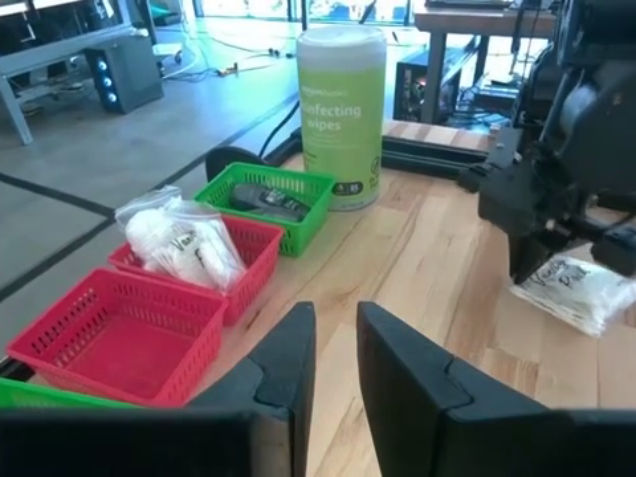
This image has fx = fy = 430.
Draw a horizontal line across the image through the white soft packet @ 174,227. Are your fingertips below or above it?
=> Below.
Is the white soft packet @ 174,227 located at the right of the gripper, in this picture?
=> No.
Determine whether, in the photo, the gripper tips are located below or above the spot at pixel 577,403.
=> Above.
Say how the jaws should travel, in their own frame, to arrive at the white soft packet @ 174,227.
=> Left 143 mm, down 80 mm, forward 324 mm.
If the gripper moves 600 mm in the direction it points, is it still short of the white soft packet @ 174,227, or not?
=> No.
